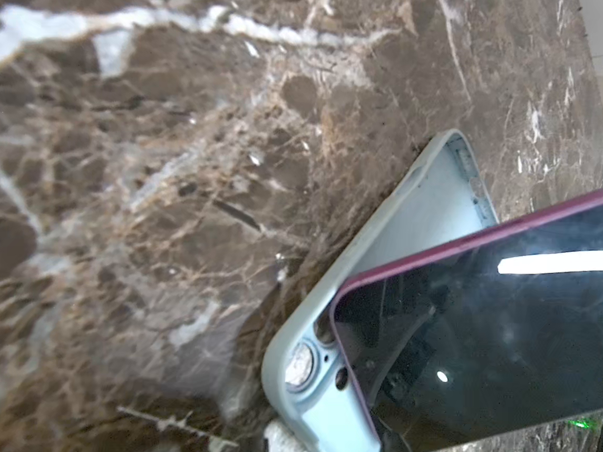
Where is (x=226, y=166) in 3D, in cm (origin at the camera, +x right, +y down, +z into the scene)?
(-2.2, -1.6, 10.9)

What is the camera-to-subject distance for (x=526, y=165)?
24.4 cm

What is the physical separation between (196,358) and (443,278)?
75 millimetres

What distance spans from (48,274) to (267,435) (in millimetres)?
72

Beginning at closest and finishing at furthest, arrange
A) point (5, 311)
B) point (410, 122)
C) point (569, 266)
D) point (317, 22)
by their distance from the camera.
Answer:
point (5, 311), point (569, 266), point (317, 22), point (410, 122)

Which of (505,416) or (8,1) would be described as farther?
(505,416)

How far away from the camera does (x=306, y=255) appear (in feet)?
0.401

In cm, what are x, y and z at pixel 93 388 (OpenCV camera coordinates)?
(-4.7, 3.5, 8.2)

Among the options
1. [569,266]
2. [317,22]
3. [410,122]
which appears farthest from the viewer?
[410,122]

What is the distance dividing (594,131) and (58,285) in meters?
0.469

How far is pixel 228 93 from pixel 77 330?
73 mm

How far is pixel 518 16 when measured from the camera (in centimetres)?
26.0

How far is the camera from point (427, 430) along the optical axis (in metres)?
0.120

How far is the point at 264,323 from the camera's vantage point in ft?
0.360

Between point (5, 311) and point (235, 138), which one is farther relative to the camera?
point (235, 138)

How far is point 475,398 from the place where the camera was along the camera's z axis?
4.47 inches

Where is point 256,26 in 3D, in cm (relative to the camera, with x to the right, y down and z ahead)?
(-1.4, -6.1, 12.2)

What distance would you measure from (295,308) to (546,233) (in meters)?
0.078

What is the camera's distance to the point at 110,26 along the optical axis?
9.5 centimetres

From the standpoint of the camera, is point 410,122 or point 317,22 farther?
point 410,122

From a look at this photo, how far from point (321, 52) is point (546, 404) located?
5.54 inches

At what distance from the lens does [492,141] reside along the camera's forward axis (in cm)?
21.5

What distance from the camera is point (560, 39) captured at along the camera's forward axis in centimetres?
31.4
